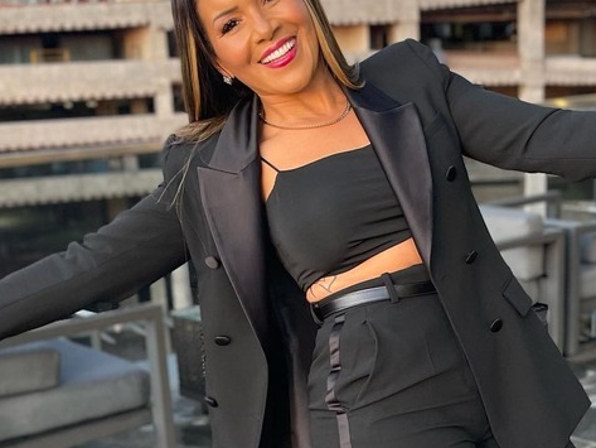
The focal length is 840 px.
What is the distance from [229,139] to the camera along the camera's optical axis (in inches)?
51.0

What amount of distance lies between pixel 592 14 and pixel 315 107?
123 feet

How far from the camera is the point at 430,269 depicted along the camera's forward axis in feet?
3.88

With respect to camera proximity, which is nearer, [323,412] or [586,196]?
[323,412]

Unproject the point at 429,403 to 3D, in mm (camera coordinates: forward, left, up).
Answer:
(1166, -182, -248)

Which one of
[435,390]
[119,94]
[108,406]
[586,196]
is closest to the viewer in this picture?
[435,390]

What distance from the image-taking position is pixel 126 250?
1.29 m

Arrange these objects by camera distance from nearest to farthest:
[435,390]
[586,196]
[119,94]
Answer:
[435,390] < [586,196] < [119,94]

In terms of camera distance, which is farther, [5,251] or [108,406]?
[5,251]

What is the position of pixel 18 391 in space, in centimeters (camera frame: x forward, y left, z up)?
(257, 85, -51)

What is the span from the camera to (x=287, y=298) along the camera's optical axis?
1316 millimetres

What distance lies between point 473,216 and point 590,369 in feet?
9.23

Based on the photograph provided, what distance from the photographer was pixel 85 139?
106ft

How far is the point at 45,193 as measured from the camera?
6.65 meters

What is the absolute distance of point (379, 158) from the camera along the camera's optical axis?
4.04 feet

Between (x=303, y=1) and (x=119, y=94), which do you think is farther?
(x=119, y=94)

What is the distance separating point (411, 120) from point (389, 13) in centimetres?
3304

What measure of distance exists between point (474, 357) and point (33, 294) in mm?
660

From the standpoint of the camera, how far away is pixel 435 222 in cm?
121

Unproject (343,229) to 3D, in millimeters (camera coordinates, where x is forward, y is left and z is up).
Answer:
(1197, -65, -7)

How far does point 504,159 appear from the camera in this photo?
127cm

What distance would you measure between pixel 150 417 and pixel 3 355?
56 cm

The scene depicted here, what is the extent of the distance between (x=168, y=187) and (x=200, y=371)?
222cm
